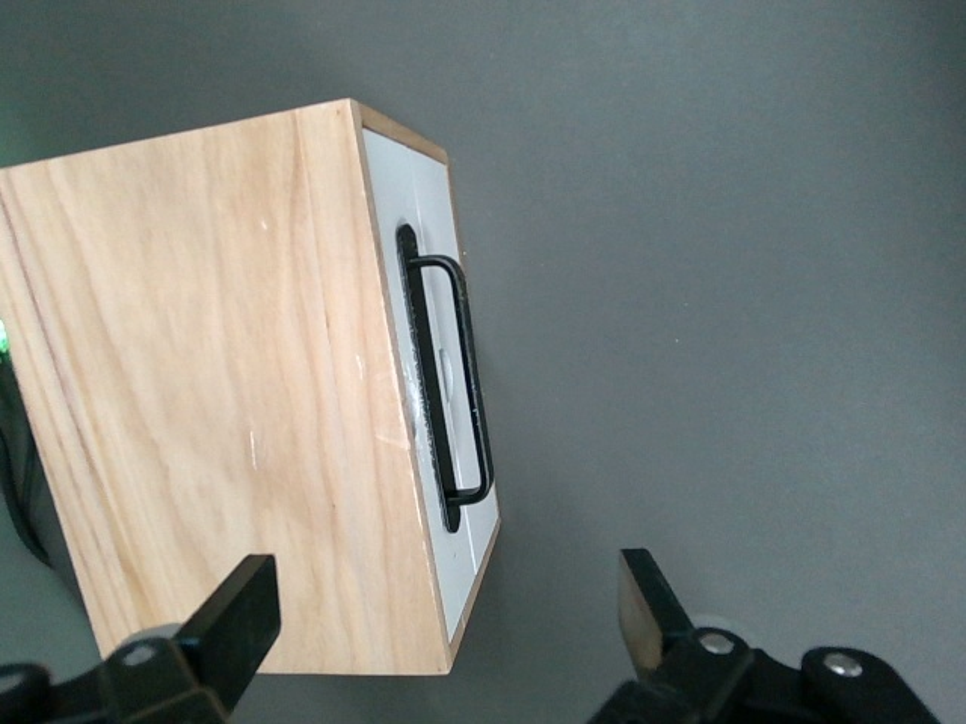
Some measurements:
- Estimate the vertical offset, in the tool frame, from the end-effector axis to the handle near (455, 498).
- 4.4 cm down.
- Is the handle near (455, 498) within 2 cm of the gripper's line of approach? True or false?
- False.
